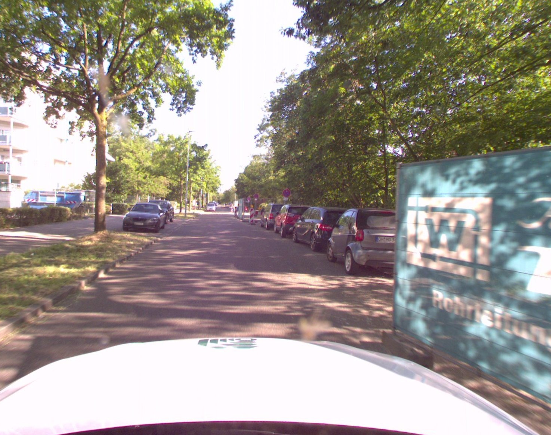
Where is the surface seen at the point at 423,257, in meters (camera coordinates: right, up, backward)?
(1.43, -0.38, -3.89)

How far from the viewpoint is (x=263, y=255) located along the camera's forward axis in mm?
10680

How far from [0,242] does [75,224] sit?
8720mm

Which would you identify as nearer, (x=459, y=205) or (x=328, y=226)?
(x=459, y=205)

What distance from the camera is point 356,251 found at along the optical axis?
848 cm

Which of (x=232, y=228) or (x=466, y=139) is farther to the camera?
(x=232, y=228)

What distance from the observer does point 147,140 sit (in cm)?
6859

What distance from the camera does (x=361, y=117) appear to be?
2055cm

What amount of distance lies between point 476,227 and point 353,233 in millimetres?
5086

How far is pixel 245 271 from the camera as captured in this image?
823 cm

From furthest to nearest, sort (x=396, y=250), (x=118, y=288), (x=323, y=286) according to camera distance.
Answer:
(x=323, y=286) → (x=118, y=288) → (x=396, y=250)

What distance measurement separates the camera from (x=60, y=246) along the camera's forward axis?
32.2 feet

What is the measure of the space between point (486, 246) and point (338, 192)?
25.0 meters

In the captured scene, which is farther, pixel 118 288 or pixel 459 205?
pixel 118 288

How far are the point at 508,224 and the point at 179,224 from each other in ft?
74.1

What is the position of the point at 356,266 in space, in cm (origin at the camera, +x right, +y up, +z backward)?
(171, -106, -847)

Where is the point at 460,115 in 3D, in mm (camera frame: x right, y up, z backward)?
(6539, 3662, -14112)

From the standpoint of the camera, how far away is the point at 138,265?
8.55 m

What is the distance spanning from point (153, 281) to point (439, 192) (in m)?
5.31

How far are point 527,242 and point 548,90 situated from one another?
12.1 metres

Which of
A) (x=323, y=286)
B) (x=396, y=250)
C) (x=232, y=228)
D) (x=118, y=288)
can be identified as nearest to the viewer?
(x=396, y=250)

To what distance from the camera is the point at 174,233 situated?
17416 mm

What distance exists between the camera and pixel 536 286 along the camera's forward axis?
9.73 ft
